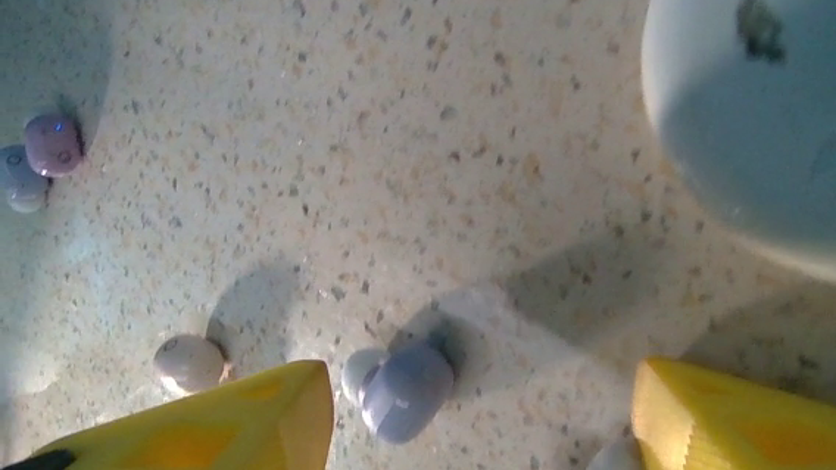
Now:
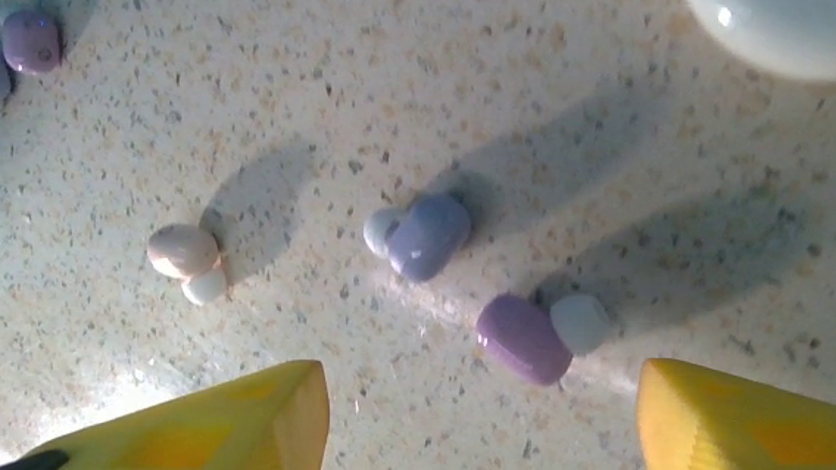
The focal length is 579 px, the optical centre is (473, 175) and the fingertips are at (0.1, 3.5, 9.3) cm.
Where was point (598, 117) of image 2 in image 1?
[585, 269]
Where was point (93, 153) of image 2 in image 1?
[116, 250]
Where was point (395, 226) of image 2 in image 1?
[374, 371]
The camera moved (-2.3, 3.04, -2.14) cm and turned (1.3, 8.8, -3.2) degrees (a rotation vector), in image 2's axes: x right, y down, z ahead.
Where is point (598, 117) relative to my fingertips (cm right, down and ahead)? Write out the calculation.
Match in image 1: (585, 269)
Lens distortion: small
With the camera's turn undone = (585, 269) rotated by (-1.3, -8.8, 3.2) degrees = (489, 284)
Parallax in y = 284 - 117 = 167 px
Pixels from centre = 284 - 175 = 109 px
Depth = (focal length · move down - pixels from centre · move ahead) / parallax = (579 · 3.04 - 109 · (-2.14)) / 167 = (1760.16 - (-233.26)) / 167 = 1993.42 / 167 = 11.9 cm
Right of the camera = (x - centre x) · depth / focal length = (598 - 473) · 11.9 / 579 = 2.6 cm
Down from the camera = (y - centre y) · depth / focal length = (117 - 175) · 11.9 / 579 = -1.2 cm
Offset = (right, down, depth) - fingertips = (2.6, -1.2, 11.9) - (0.1, 3.5, 9.3) = (2.5, -4.7, 2.6) cm
Would the fingertips close on that exact spot? no
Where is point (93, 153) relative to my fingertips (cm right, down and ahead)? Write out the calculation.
Match in image 1: (116, 250)
Lens distortion: small
With the camera's turn undone = (116, 250) rotated by (-1.3, -8.8, 3.2) degrees = (-27, 248)
Parallax in x = -27 - 93 = -120 px
Pixels from centre = -27 - 473 = -500 px
Depth = (focal length · move right - pixels from centre · move ahead) / parallax = (579 · (-2.3) - (-500) · (-2.14)) / (-120) = (-1331.7 - 1070) / (-120) = -2401.7 / (-120) = 20.0 cm
Right of the camera ≈ -13.3 cm
Down from the camera ≈ -0.8 cm
Offset = (right, down, depth) - fingertips = (-13.3, -0.8, 20.0) - (0.1, 3.5, 9.3) = (-13.4, -4.3, 10.7) cm
Would the fingertips close on that exact spot? no
